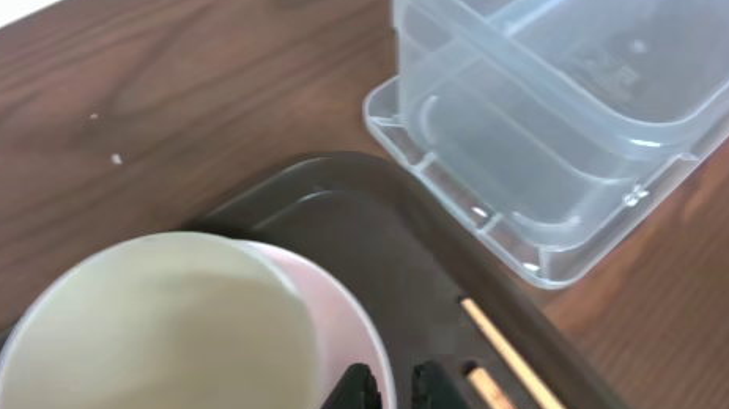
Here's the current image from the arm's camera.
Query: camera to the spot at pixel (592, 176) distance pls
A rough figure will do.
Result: 0.17 m
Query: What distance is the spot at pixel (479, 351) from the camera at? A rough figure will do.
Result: 0.21 m
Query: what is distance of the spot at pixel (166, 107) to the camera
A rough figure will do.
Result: 0.28 m
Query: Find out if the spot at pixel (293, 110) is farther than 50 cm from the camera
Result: nope
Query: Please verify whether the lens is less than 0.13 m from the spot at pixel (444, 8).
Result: nope
